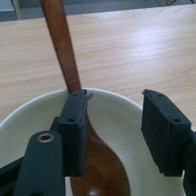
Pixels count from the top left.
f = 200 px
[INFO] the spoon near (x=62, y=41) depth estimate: 0.145 metres
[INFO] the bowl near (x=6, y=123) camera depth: 0.127 metres
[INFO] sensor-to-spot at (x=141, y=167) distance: 0.153 metres
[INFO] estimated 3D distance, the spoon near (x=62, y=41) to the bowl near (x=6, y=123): 0.069 metres
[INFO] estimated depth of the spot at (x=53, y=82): 0.242 metres
